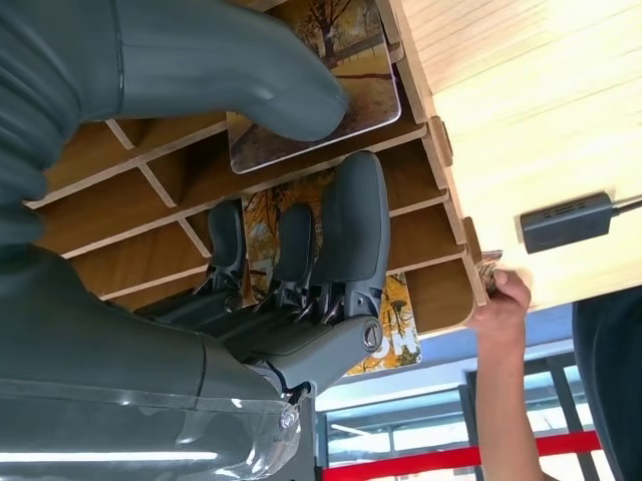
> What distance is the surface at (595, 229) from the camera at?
The depth is 37.4 cm.
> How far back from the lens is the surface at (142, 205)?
I'd estimate 17.2 cm.
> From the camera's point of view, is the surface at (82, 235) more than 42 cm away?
No.
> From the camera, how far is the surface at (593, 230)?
The surface at (593, 230) sits about 37.4 cm away.
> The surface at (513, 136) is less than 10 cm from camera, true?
No.
